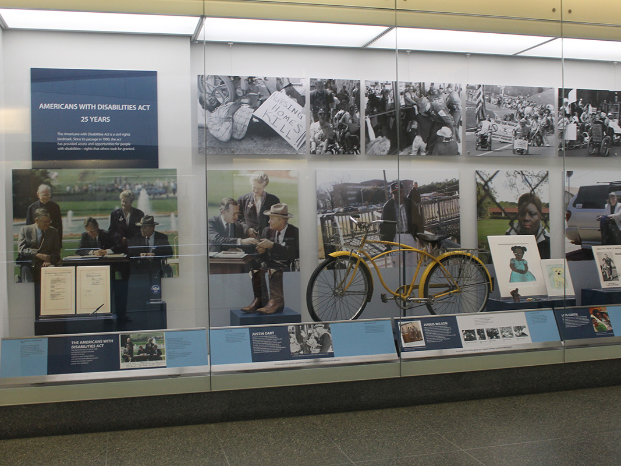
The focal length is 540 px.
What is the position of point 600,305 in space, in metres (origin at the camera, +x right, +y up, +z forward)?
(2.21, -0.55, 4.09)

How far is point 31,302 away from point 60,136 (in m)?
1.01

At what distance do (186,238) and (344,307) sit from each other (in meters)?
1.23

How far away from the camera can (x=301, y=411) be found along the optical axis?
3.62m

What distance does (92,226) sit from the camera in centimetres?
337

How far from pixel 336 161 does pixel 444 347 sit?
1509mm

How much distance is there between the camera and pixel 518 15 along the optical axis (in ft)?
12.5

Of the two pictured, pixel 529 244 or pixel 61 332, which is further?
pixel 529 244

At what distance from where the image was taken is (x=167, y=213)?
137 inches

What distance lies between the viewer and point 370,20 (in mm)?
3596

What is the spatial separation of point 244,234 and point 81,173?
107cm

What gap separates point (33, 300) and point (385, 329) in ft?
7.34

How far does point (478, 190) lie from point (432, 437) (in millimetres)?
1928

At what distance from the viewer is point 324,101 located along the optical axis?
12.4 ft

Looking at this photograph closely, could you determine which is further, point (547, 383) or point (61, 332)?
point (547, 383)

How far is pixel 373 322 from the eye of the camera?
12.2 feet

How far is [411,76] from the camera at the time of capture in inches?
153

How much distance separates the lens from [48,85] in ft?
10.8

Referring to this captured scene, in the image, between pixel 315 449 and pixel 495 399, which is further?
pixel 495 399

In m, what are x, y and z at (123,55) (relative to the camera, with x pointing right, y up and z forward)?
(-1.16, 1.10, 3.40)

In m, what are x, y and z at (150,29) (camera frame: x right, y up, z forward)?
(-1.00, 1.27, 3.42)
